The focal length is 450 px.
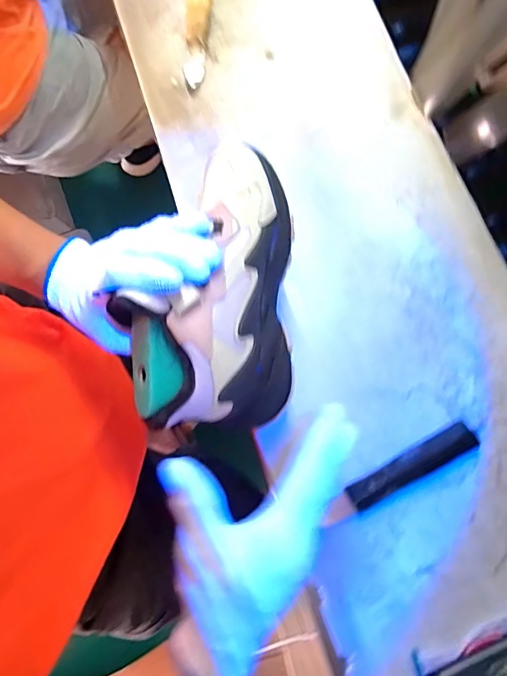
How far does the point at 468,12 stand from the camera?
1.358 feet

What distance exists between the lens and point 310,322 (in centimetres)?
46.0

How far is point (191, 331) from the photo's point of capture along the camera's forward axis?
0.33 meters

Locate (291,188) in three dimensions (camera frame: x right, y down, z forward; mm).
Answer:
(38, -162, 474)

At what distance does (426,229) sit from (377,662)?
408 millimetres

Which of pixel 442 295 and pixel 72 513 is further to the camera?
pixel 442 295

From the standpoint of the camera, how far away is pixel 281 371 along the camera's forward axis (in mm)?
389

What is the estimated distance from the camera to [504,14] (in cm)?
39.1

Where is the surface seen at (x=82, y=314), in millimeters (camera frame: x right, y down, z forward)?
(-150, -22, 371)

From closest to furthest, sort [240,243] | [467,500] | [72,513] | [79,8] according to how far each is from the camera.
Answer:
1. [240,243]
2. [72,513]
3. [467,500]
4. [79,8]

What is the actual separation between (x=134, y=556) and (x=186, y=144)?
47.4 centimetres

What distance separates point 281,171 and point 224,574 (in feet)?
1.25

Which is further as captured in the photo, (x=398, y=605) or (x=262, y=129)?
(x=262, y=129)

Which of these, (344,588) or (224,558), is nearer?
(224,558)

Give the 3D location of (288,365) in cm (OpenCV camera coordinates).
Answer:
(2.7, 2.2, 39.6)

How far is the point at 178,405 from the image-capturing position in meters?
0.33

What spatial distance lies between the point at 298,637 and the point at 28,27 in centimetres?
100.5

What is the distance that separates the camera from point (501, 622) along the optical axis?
16.63 inches

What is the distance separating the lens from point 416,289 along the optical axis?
1.543ft

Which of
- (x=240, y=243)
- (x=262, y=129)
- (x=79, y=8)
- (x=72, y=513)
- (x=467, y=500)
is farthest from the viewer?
(x=79, y=8)

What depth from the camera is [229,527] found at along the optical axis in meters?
0.32

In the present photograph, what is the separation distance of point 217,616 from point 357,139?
471 mm

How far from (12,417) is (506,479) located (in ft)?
1.46
